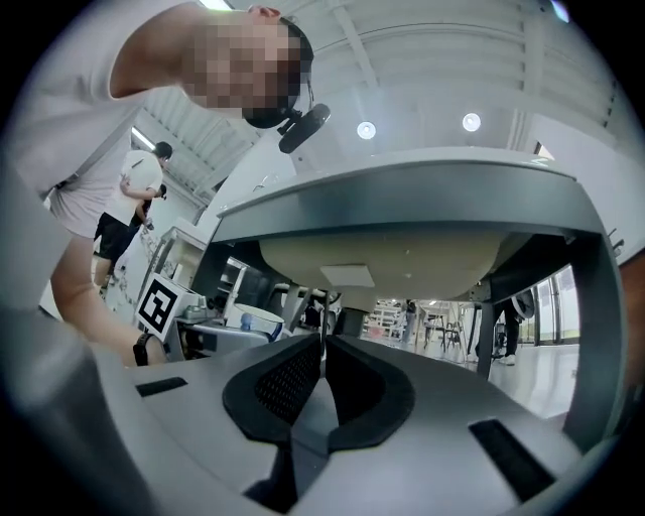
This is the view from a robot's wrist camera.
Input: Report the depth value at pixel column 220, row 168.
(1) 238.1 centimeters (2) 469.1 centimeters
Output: (1) 238.1 centimeters
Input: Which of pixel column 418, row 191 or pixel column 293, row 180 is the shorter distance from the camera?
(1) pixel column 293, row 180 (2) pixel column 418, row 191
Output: (2) pixel column 418, row 191
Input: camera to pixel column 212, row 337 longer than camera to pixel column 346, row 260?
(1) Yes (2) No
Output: (2) No
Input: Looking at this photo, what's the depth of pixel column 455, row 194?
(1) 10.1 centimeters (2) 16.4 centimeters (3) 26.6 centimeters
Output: (1) 10.1 centimeters
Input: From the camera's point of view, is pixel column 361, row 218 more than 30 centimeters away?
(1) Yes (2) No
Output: (2) No
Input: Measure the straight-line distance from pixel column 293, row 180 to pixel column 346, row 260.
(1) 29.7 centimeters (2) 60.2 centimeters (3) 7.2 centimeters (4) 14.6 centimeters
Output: (4) 14.6 centimeters
